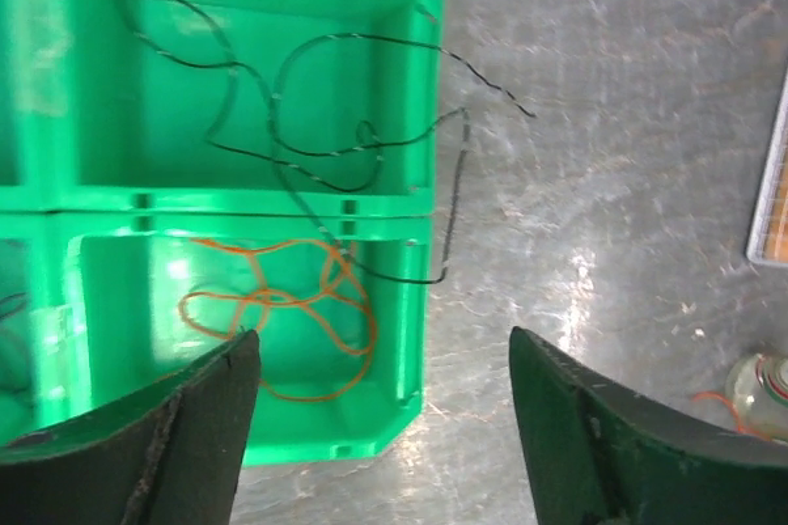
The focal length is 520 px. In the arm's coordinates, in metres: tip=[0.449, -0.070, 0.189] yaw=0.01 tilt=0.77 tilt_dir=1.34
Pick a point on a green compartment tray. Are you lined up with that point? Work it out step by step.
Green compartment tray: at (84, 122)
Spot straight below the gripper: (323, 274)
Gap right in the picture ~ -0.107 m
Gap up in the picture ~ 0.077 m
Picture right, in the arm's axes = (cos(yaw), sin(yaw)) = (cos(0.01), sin(0.01)) = (1.000, 0.010)
Picture up, in the arm's axes = (-sin(yaw), cos(yaw)) = (-0.010, 1.000)
Move = gap right * picture right + gap up * picture up = -0.107 * (1.000, 0.010) + 0.077 * (-0.010, 1.000) = (-0.108, 0.076) m
Target = tip + move = (0.449, -0.070) + (-0.108, 0.076) = (0.341, 0.006) m
Length of the move = sqrt((-0.108)**2 + 0.076**2) = 0.132 m
Lined up (within 0.02 m)? 0.132 >= 0.02, so no
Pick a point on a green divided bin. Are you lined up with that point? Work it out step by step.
Green divided bin: at (130, 266)
Spot straight below the gripper: (323, 274)
Gap right in the picture ~ -0.106 m
Gap up in the picture ~ 0.010 m
Picture right, in the arm's axes = (cos(yaw), sin(yaw)) = (cos(0.01), sin(0.01)) = (1.000, 0.010)
Picture up, in the arm's axes = (-sin(yaw), cos(yaw)) = (-0.010, 1.000)
Move = gap right * picture right + gap up * picture up = -0.106 * (1.000, 0.010) + 0.010 * (-0.010, 1.000) = (-0.106, 0.009) m
Target = tip + move = (0.449, -0.070) + (-0.106, 0.009) = (0.343, -0.061) m
Length of the move = sqrt((-0.106)**2 + 0.009**2) = 0.106 m
Lined up (within 0.02 m)? 0.106 >= 0.02, so no
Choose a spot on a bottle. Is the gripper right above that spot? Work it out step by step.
Bottle: at (765, 384)
Spot straight below the gripper: (323, 274)
Gap right in the picture ~ 0.324 m
Gap up in the picture ~ -0.092 m
Picture right, in the arm's axes = (cos(yaw), sin(yaw)) = (cos(0.01), sin(0.01)) = (1.000, 0.010)
Picture up, in the arm's axes = (-sin(yaw), cos(yaw)) = (-0.010, 1.000)
Move = gap right * picture right + gap up * picture up = 0.324 * (1.000, 0.010) + (-0.092) * (-0.010, 1.000) = (0.325, -0.089) m
Target = tip + move = (0.449, -0.070) + (0.325, -0.089) = (0.774, -0.159) m
Length of the move = sqrt(0.325**2 + (-0.089)**2) = 0.337 m
Lined up (within 0.02 m)? 0.337 >= 0.02, so no
